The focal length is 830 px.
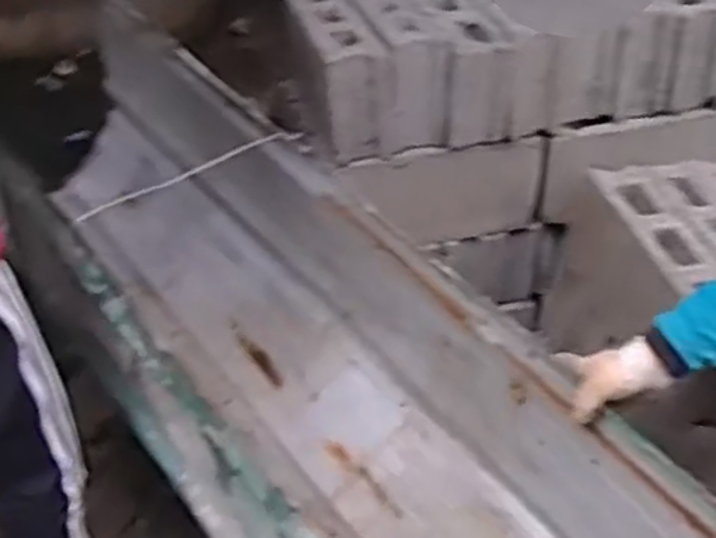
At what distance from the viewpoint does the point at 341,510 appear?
4.394 ft

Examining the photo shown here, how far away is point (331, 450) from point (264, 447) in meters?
0.120

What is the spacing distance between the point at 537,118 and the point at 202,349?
72.5cm

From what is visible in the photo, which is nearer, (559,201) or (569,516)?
(569,516)

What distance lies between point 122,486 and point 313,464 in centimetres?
46.1

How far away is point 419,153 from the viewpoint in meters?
1.367

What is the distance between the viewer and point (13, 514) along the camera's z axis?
50.54 inches

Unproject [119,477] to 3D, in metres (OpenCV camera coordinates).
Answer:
(-0.460, 0.402, 1.628)

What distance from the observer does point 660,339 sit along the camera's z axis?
951mm

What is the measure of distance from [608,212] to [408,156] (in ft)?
1.089

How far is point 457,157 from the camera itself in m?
1.375

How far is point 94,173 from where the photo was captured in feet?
5.906

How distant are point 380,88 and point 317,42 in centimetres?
14.9

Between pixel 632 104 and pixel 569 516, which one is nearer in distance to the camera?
pixel 569 516

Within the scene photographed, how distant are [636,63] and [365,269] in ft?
1.848

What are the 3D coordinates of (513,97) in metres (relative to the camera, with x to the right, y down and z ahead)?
(0.252, -0.277, 1.330)

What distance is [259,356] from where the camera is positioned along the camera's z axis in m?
1.511

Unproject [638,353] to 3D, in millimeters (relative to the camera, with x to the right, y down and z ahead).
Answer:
(329, 99, 966)

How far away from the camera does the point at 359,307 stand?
4.652 ft

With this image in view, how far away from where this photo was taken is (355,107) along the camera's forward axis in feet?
4.208
